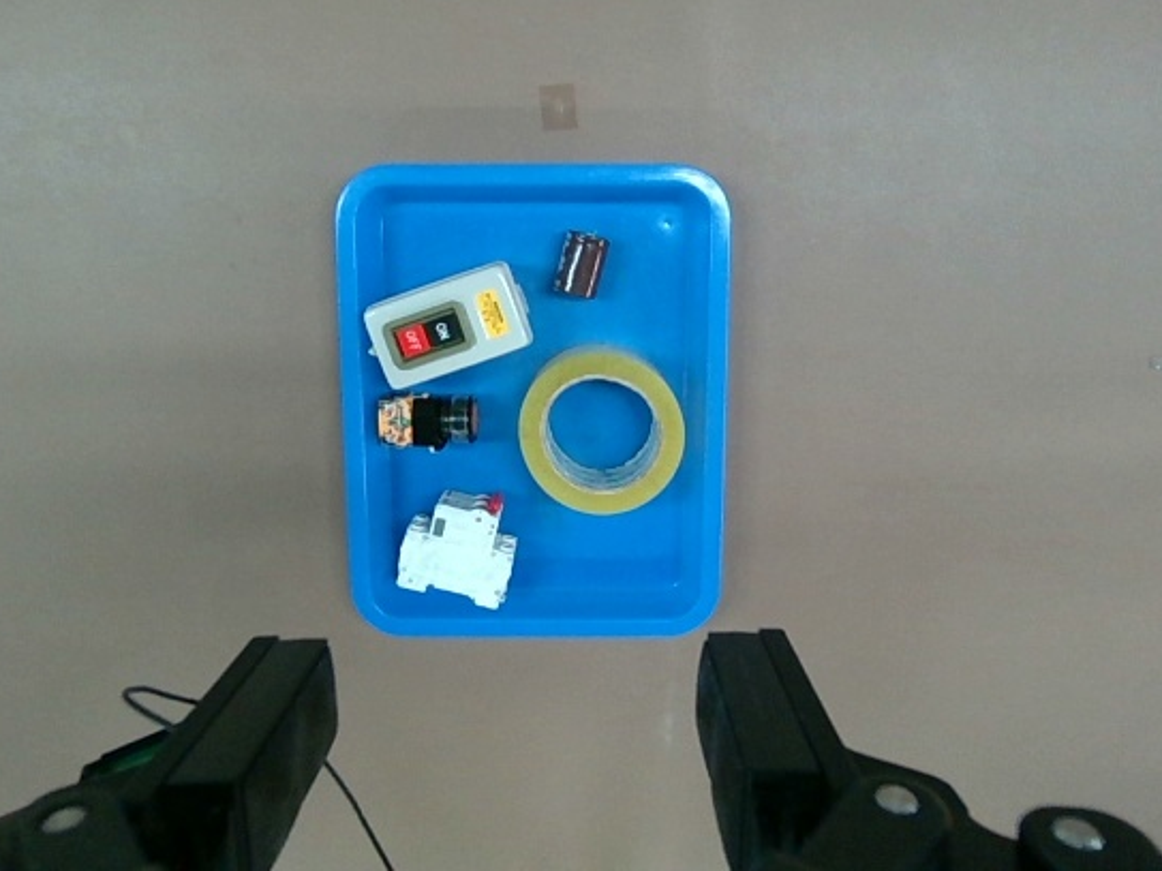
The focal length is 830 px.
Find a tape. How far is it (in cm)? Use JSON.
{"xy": [593, 491], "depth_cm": 56.7}
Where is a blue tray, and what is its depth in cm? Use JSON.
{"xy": [636, 572], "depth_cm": 62.2}
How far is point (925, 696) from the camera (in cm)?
64.0
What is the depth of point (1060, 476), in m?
0.61
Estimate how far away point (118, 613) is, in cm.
62.8
